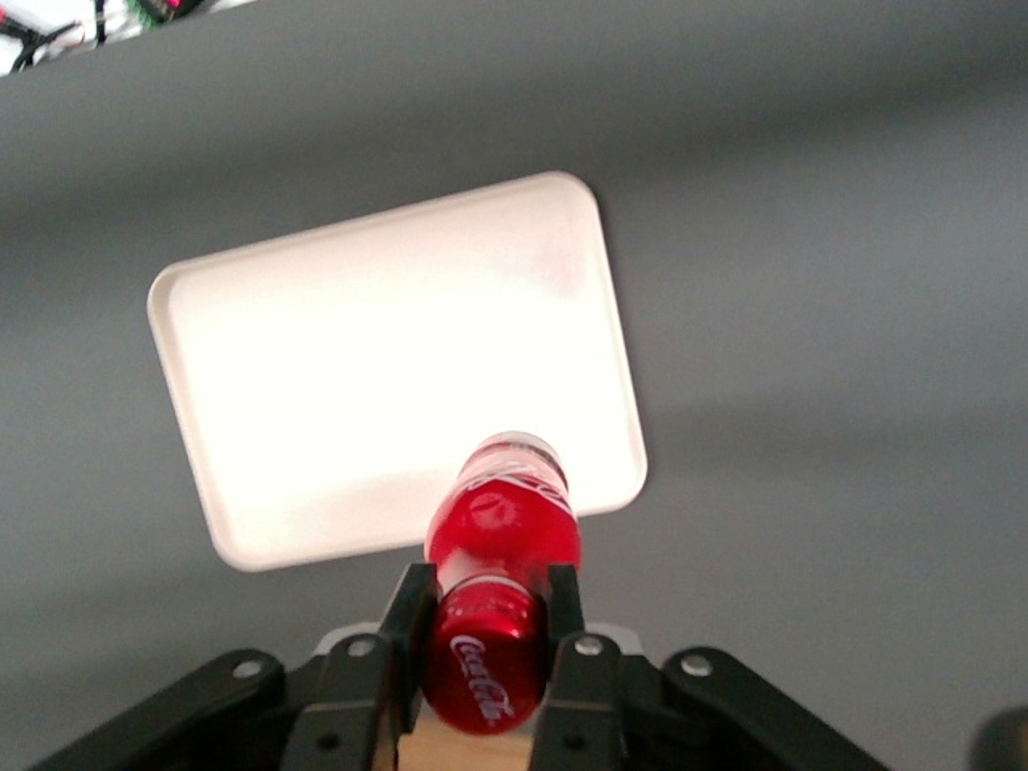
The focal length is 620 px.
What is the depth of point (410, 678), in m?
0.124
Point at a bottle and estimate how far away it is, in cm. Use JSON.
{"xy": [495, 603], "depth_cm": 13.0}
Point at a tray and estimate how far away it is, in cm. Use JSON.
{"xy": [322, 370], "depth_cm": 51.1}
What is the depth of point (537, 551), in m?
0.178
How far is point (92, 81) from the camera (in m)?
0.495
